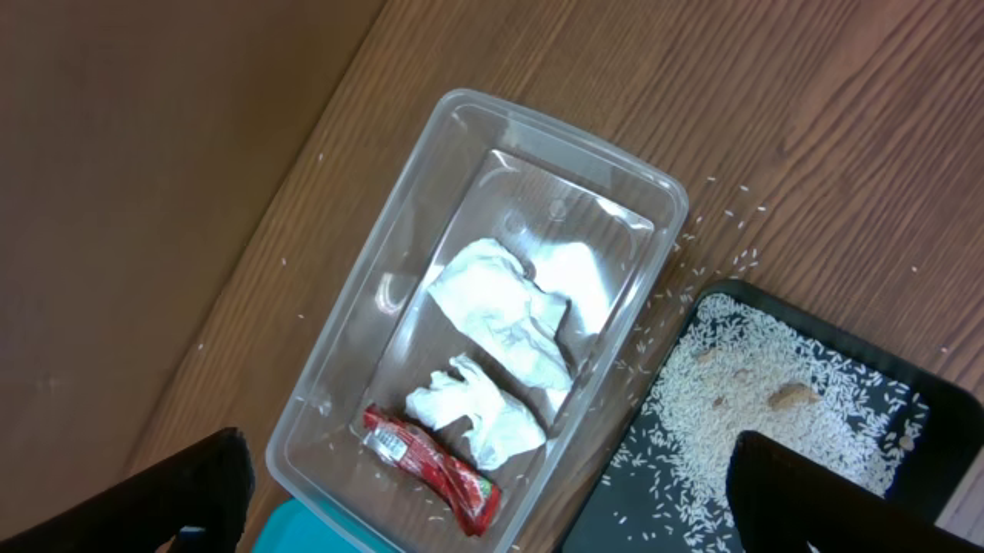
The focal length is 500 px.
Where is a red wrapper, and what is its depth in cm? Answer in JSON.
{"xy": [397, 440], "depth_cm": 41.6}
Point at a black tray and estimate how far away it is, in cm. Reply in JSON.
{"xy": [934, 467], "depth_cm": 32.8}
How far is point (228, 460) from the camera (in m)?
0.09
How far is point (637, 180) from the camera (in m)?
0.33
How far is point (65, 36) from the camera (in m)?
0.28
